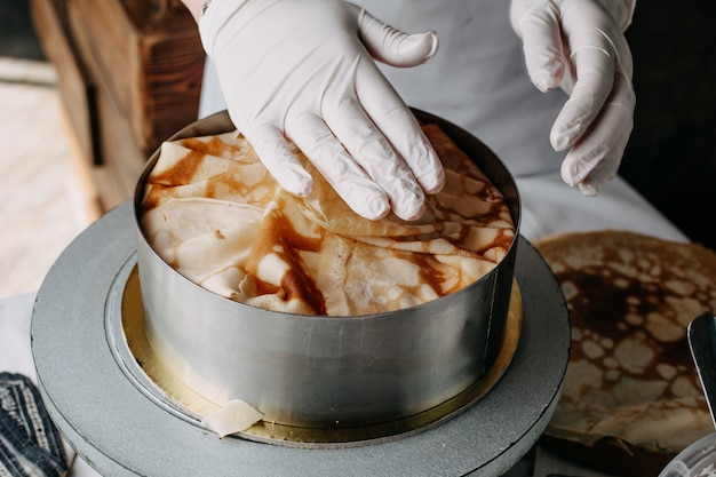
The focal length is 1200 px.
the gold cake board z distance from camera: 0.693 m
